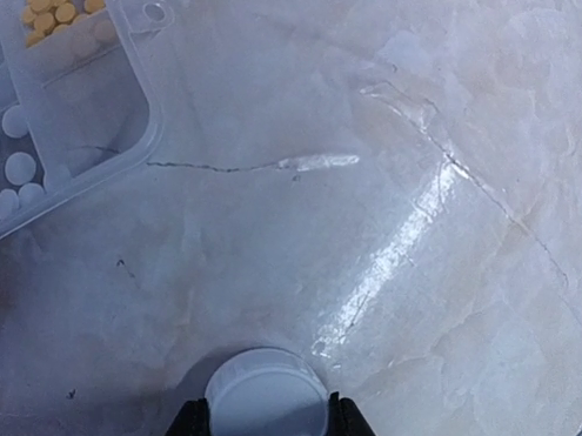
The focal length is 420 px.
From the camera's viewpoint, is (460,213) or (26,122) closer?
(26,122)

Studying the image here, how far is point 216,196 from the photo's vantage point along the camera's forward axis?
0.322 feet

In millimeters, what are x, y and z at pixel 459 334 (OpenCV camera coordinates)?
(49, 33, 110)

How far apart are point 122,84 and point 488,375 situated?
5.22 inches

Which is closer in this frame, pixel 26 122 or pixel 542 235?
pixel 26 122

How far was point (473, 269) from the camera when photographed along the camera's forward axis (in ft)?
0.363

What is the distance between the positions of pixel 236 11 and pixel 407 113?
0.173 feet

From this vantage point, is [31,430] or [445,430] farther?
[445,430]

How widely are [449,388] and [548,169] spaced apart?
0.075 meters

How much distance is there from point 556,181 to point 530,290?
3.6 centimetres

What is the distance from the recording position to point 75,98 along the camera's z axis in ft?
0.299

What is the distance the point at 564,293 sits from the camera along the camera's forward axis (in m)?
0.118

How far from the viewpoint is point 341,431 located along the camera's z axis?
78 millimetres

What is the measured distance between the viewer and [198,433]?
0.080m

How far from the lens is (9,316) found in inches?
3.47

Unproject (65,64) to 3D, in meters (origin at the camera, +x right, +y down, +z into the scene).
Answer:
(-0.057, -0.040, 0.090)

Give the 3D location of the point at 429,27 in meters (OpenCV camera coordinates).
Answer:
(0.041, -0.055, 0.109)

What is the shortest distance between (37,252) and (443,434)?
4.96 inches

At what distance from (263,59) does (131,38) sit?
35 millimetres

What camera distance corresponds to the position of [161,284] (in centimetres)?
9.6

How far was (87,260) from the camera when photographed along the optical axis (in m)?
0.092
